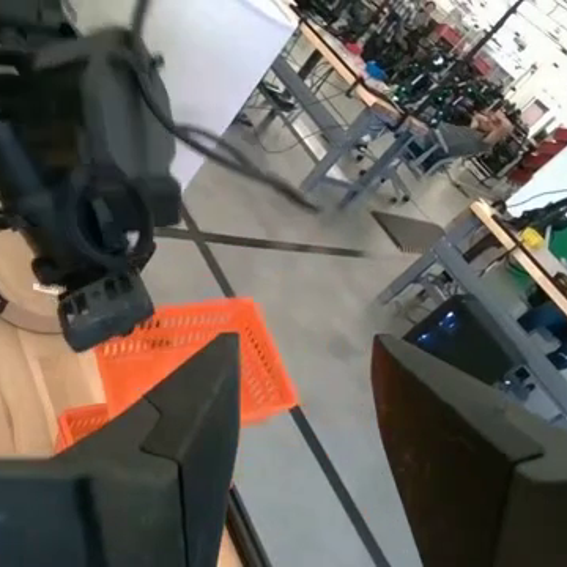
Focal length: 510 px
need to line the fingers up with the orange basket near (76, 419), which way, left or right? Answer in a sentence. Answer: To grasp the orange basket near (76, 419), the jaws have to slide left.
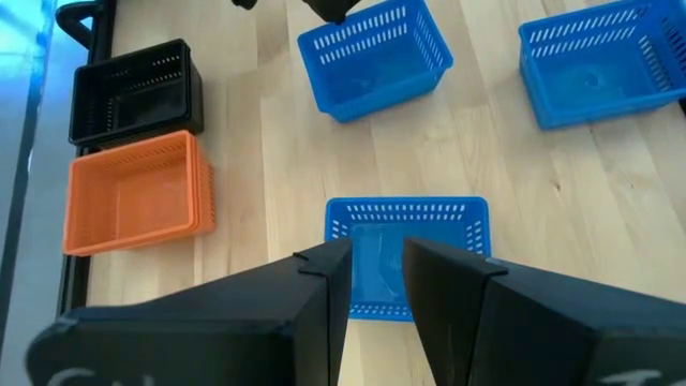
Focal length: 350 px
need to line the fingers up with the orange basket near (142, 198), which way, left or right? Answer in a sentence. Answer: To grasp the orange basket near (142, 198), the jaws have to slide left.
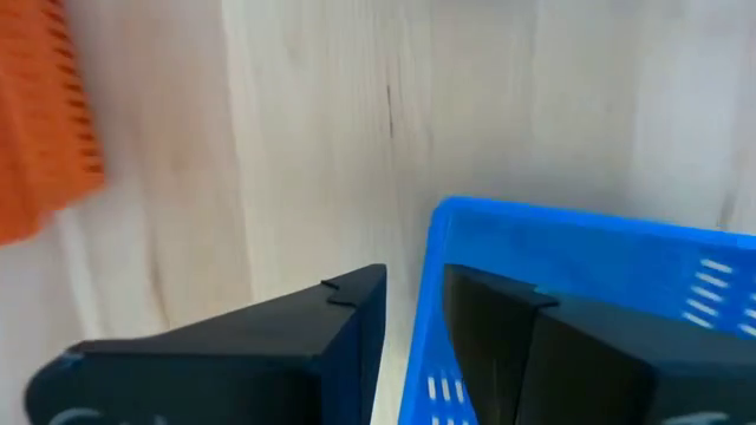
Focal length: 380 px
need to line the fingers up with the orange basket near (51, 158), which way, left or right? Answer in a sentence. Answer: To grasp the orange basket near (51, 158), the jaws have to slide left.
